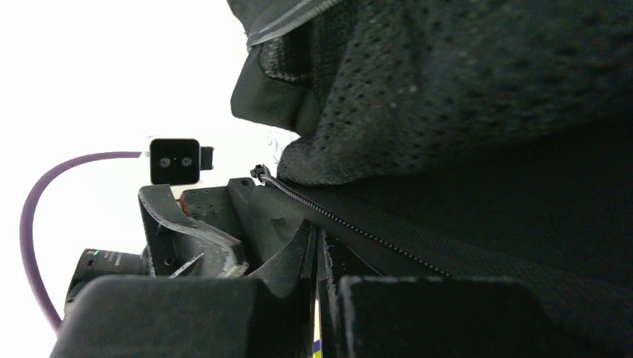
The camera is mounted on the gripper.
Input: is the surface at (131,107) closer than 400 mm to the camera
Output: No
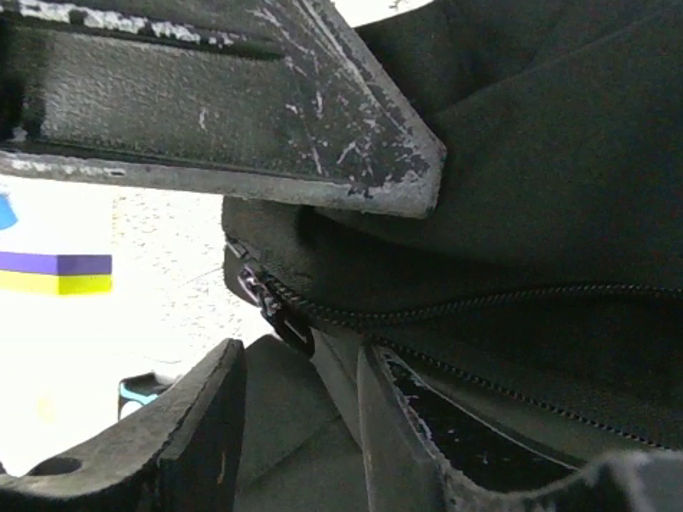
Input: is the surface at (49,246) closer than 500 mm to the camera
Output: Yes
